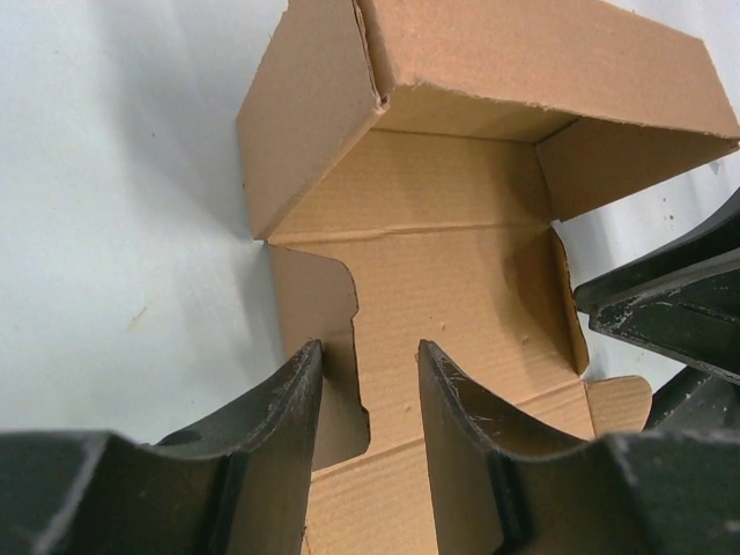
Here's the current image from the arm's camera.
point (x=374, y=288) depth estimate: 0.194 metres
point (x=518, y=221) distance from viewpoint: 0.248 metres
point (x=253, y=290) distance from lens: 0.168 metres
